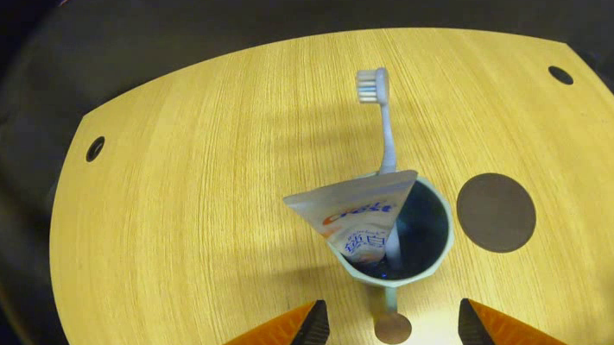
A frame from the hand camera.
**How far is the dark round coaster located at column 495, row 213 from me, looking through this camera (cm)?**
23.0 cm

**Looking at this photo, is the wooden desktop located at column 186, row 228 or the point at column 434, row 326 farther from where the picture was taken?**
The wooden desktop located at column 186, row 228

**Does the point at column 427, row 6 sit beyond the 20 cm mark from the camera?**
Yes

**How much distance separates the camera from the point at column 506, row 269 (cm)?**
20.0 cm

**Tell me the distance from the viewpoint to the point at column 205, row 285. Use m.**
0.253 m

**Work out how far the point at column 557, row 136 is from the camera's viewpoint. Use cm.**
25.6 cm

